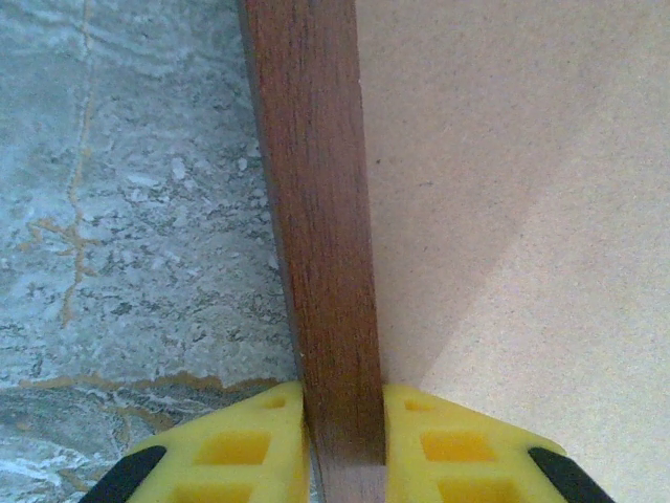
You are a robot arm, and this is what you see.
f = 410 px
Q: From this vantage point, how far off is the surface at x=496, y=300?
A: about 3.9 inches
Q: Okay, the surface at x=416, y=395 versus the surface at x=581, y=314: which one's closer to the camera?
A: the surface at x=416, y=395
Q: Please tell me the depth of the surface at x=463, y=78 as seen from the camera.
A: about 3.2 inches
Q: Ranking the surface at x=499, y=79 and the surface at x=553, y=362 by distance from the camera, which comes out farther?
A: the surface at x=553, y=362
